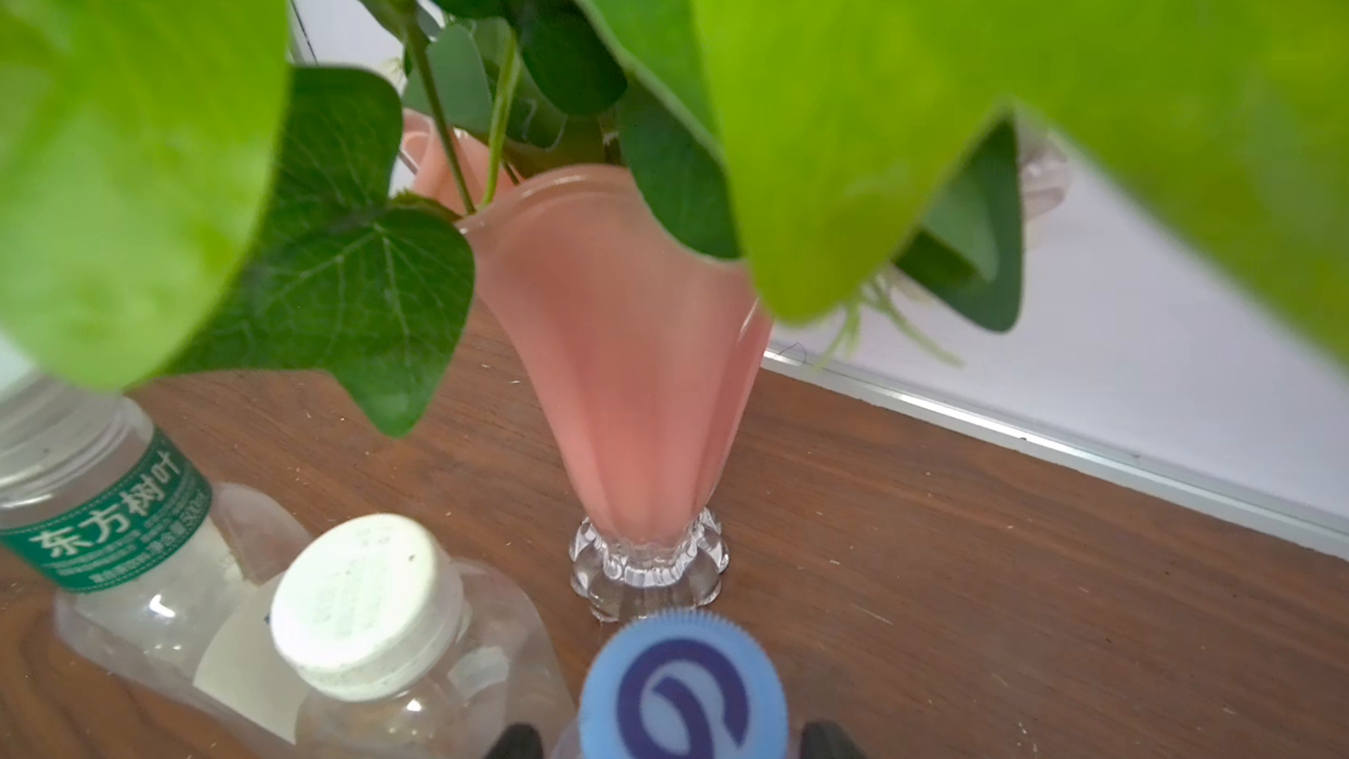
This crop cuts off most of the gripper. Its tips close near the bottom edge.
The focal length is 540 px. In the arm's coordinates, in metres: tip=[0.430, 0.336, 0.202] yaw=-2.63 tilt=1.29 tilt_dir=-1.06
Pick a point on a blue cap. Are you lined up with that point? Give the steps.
Blue cap: at (681, 708)
Where the gripper would land if lowered straight down: (651, 752)
Gap right in the image ≈ 0.005 m
Gap up in the image ≈ 0.002 m
Image right, in the arm's axes = (cos(yaw), sin(yaw)) = (cos(-2.63), sin(-2.63)) = (-0.872, -0.490)
Image up, in the arm's axes = (-sin(yaw), cos(yaw)) = (0.490, -0.872)
Move = gap right × image right + gap up × image up = 0.005 × (-0.872, -0.490) + 0.002 × (0.490, -0.872) = (-0.003, -0.004) m
Target = tip + move = (0.430, 0.336) + (-0.003, -0.004) = (0.427, 0.332) m
Length of the move = √((-0.003)² + (-0.004)²) = 0.005 m
Lined up (within 0.02 m)? 0.005 < 0.02, so yes
